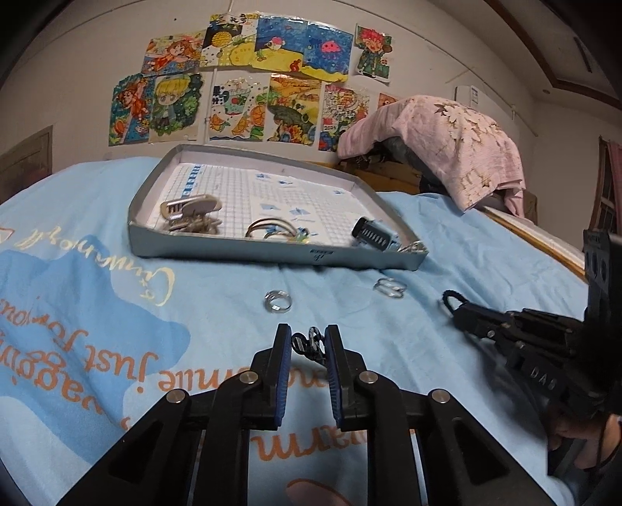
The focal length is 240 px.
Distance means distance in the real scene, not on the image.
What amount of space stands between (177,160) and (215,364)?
340 mm

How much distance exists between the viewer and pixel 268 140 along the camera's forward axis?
1.006 meters

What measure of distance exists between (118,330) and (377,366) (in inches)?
6.38

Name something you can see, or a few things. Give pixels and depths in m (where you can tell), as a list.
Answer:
- wall (252, 71): 0.801 m
- silver ring (277, 302)
- black-and-white chain bracelet (309, 345)
- hair clip (190, 208): 0.189 m
- grey tray (233, 255): 0.202 m

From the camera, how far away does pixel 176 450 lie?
1.64 inches

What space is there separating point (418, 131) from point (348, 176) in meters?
0.348

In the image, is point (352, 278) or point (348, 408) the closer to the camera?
point (348, 408)

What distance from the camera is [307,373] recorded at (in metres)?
0.126

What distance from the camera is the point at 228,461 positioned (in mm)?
39

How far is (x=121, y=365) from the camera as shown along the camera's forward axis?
0.097m

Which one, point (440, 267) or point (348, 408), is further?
point (440, 267)

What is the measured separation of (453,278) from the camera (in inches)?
9.71

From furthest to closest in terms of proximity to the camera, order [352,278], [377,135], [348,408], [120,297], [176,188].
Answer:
[377,135], [176,188], [352,278], [120,297], [348,408]

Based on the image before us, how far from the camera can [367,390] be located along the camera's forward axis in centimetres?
6.9

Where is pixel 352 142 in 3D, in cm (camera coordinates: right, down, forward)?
(19.5, -56.5, 93.5)

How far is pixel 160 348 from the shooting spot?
11.9 cm

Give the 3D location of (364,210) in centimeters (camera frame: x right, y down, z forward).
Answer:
(9.8, -10.6, 40.1)

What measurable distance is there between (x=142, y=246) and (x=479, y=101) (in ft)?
5.921
